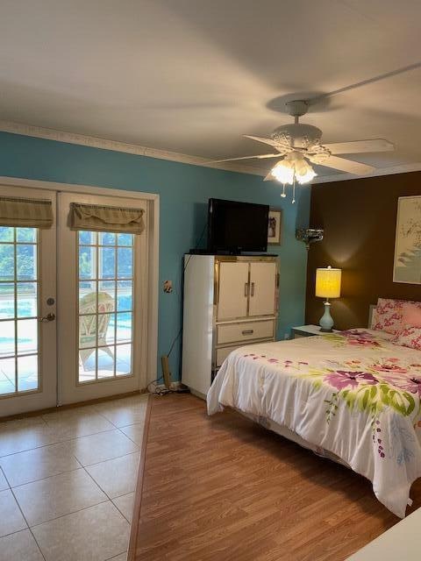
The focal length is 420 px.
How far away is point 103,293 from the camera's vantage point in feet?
13.1

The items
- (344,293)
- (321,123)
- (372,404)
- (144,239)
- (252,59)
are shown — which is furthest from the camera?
(344,293)

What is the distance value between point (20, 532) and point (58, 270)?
2096mm

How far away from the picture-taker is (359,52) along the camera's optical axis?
1955 millimetres

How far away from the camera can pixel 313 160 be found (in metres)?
2.67

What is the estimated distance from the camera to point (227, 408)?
3990mm

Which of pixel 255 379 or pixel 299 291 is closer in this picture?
pixel 255 379

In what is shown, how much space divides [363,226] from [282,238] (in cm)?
95

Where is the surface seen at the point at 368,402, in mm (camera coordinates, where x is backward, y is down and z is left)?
(-2523, 733, -948)

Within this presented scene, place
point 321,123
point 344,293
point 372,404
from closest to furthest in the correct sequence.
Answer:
point 372,404
point 321,123
point 344,293

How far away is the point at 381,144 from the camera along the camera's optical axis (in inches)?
92.0

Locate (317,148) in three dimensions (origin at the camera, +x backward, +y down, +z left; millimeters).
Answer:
(-2523, -791, -638)

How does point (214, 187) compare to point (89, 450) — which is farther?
point (214, 187)

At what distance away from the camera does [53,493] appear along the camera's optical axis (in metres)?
2.54

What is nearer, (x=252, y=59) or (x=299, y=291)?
(x=252, y=59)

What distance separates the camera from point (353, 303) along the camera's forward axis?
489 centimetres

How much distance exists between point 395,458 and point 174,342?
255 cm

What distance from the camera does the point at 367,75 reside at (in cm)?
221

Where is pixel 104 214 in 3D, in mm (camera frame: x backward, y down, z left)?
(-3881, -610, 973)

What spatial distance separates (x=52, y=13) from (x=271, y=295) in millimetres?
3245

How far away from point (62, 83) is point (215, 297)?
7.24ft

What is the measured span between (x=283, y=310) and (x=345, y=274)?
86 centimetres

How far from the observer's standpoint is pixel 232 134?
343 centimetres
